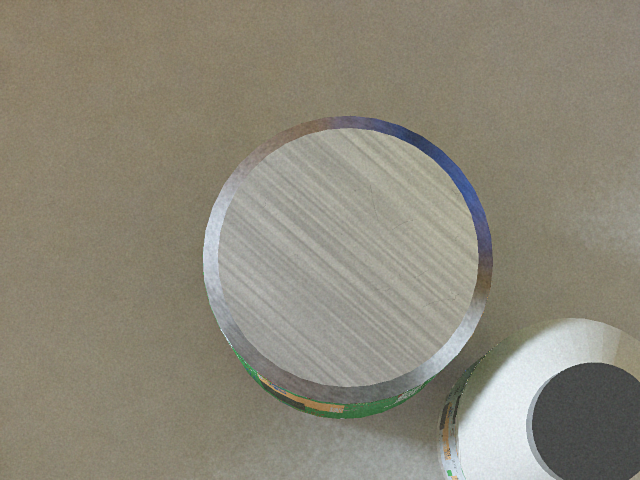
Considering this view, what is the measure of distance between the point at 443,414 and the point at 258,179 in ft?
0.382

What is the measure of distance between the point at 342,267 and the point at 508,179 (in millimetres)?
129

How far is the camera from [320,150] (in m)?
0.472

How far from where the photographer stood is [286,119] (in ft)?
1.920

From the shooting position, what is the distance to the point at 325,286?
18.41 inches

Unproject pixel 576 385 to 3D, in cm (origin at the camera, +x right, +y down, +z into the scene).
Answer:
(6.1, 3.5, 44.2)

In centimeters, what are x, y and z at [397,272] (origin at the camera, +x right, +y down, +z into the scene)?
(2.0, 0.8, 46.8)

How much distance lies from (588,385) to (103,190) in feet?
0.653

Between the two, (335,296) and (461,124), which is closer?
(335,296)

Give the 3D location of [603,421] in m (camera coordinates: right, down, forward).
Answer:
(0.067, 0.043, 0.440)

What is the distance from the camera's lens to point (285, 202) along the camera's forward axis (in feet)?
1.543

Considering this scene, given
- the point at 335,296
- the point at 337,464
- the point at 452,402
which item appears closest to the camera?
the point at 335,296

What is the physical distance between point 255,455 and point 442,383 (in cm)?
6.2

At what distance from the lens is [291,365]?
1.525ft

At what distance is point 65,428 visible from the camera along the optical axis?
57.2cm

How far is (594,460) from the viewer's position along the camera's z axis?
17.29 inches

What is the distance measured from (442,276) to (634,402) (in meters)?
0.059

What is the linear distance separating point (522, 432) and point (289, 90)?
0.559 feet

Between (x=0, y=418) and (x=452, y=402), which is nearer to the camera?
(x=452, y=402)

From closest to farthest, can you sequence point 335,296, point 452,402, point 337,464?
point 335,296 → point 452,402 → point 337,464

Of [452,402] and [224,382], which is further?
[224,382]

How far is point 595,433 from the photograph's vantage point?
440 mm

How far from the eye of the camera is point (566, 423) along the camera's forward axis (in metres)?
0.440
